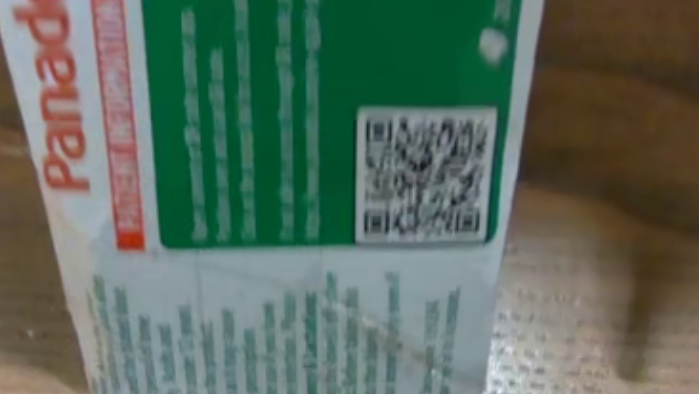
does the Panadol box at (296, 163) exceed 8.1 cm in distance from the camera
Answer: Nope
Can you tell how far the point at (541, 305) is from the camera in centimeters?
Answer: 10.1 cm from the camera.
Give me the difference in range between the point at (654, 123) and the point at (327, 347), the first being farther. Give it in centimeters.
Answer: It's 2.5 cm farther away.
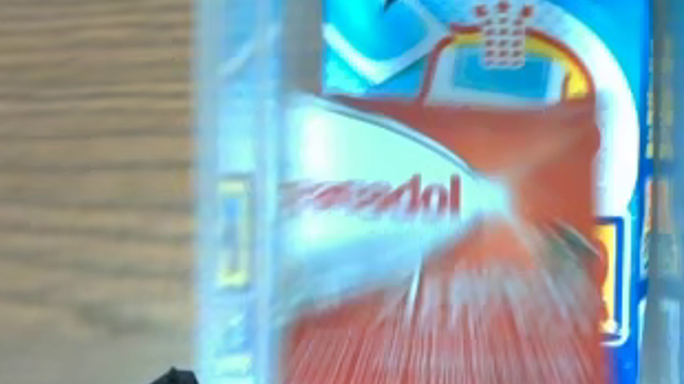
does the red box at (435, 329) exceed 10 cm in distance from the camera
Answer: Yep
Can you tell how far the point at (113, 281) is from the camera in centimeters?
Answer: 28.7 cm from the camera.
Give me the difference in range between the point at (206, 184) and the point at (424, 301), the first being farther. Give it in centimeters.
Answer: It's 5.6 cm farther away.
